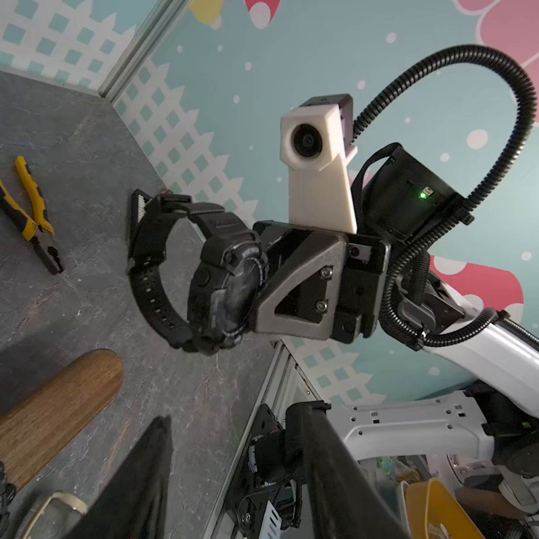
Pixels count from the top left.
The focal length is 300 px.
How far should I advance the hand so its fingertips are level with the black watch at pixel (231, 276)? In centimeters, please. Approximately 5.8 cm.
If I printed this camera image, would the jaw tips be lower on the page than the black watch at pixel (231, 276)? Yes.
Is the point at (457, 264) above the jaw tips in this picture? Yes.
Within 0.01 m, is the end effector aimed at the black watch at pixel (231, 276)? No.
